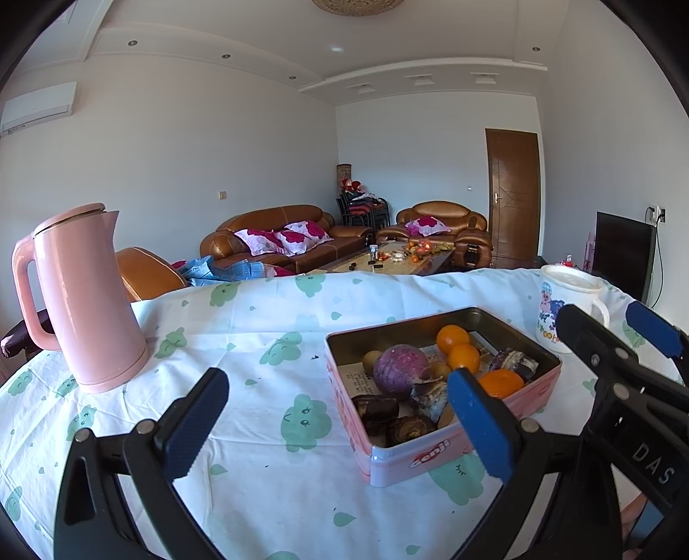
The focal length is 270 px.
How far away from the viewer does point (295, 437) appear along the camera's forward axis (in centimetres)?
19.5

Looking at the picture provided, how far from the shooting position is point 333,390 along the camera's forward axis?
0.238m

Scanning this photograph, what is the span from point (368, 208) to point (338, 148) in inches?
59.54

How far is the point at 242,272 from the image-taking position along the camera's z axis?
1507mm

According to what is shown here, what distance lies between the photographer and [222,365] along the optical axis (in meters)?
0.292

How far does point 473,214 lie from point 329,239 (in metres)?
2.129

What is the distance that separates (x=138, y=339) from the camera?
11.57 inches

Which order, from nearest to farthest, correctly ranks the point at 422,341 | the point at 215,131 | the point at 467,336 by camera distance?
the point at 467,336
the point at 422,341
the point at 215,131

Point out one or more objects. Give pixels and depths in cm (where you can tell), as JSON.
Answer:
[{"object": "cloud-print cloth", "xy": [275, 327], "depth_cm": 35.1}, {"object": "pink kettle", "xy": [84, 297]}, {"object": "purple round fruit", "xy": [400, 369], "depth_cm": 21.1}]

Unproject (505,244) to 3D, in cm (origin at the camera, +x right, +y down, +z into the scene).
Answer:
(271.1, -81.7, 356.5)

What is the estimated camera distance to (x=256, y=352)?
322 millimetres

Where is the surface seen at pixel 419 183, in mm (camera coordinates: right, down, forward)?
(1352, -1821, 3889)

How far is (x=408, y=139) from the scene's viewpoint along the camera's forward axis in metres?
3.720

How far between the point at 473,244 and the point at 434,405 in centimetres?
321.8

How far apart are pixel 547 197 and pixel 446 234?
76.20 inches

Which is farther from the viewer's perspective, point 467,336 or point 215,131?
point 215,131

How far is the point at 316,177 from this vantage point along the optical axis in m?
3.928

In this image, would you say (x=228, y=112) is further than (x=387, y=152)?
No
